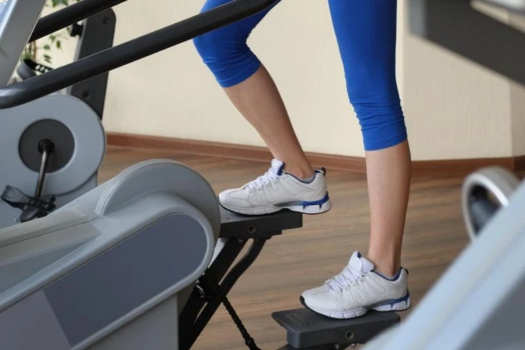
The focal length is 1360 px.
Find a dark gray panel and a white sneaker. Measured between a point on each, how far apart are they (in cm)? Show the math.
Dark gray panel: at (127, 275), depth: about 311.7 cm
White sneaker: at (358, 291), depth: about 321.4 cm
Difference in the image plane: about 53.8 cm
Depth difference = 321.4 - 311.7 = 9.7 cm
Total distance = sqrt(difference in the image plane^2 + depth difference^2) = sqrt(53.8^2 + 9.7^2) = 54.7 cm
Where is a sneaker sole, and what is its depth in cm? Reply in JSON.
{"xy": [361, 310], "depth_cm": 322.8}
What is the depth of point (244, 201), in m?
3.502
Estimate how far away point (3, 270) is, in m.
3.012
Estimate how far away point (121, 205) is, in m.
3.238
